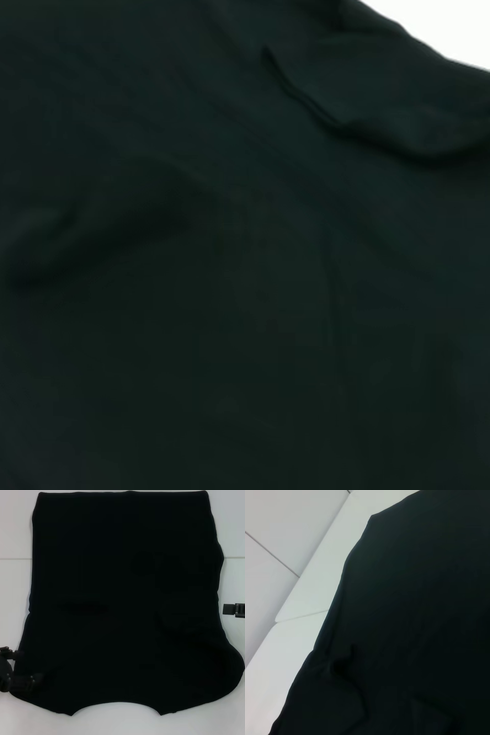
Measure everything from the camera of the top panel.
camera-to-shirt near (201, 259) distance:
325 mm
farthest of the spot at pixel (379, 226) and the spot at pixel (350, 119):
The spot at pixel (350, 119)
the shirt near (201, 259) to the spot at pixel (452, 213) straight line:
137 mm
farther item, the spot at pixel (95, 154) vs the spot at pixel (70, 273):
The spot at pixel (95, 154)
